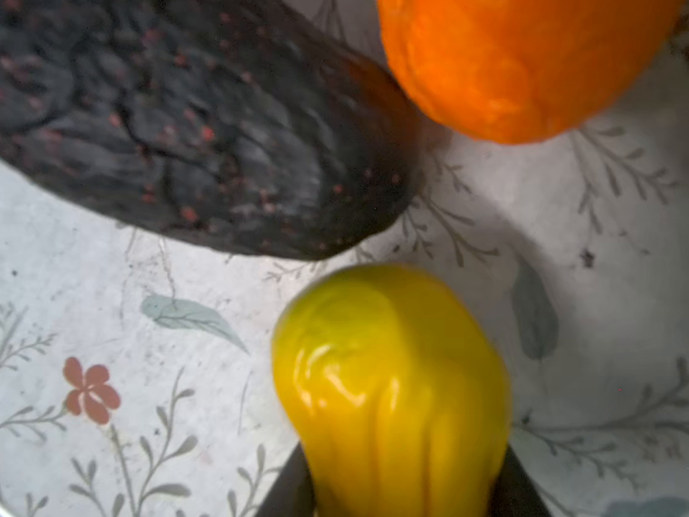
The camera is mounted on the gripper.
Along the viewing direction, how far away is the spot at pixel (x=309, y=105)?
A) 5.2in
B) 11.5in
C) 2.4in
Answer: C
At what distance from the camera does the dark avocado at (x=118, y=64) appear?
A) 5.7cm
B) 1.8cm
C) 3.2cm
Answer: A
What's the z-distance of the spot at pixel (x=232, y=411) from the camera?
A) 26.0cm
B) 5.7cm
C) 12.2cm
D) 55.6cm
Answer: C
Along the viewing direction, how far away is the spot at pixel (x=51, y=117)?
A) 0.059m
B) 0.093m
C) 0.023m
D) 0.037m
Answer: A
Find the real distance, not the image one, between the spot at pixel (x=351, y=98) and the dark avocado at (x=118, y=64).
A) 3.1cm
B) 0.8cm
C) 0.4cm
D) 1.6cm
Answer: A
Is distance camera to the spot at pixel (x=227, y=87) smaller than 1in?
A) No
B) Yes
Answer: A
